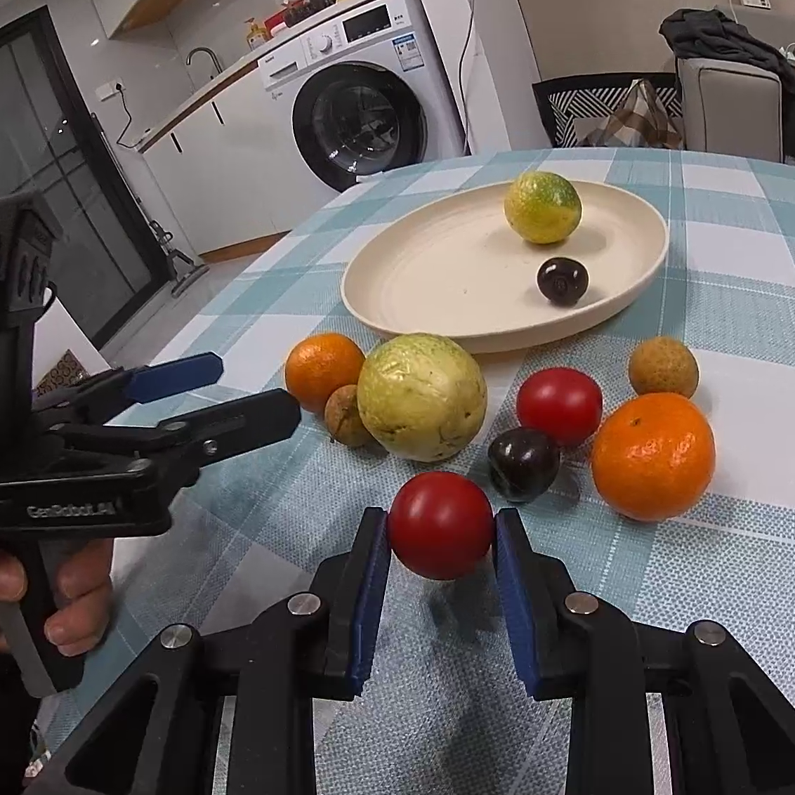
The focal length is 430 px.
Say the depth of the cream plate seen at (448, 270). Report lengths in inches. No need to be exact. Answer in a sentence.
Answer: The camera sees the cream plate seen at (448, 270) at a depth of 11 inches.
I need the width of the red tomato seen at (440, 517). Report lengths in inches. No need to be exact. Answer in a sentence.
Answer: The real-world width of the red tomato seen at (440, 517) is close to 1 inch.
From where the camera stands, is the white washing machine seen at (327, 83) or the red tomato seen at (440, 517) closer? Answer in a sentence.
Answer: Between the white washing machine seen at (327, 83) and the red tomato seen at (440, 517), the one that comes first in depth is the red tomato.
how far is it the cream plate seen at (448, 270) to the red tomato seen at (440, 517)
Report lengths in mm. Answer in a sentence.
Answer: Going straight from the cream plate seen at (448, 270) to the red tomato seen at (440, 517) covers 204 millimeters.
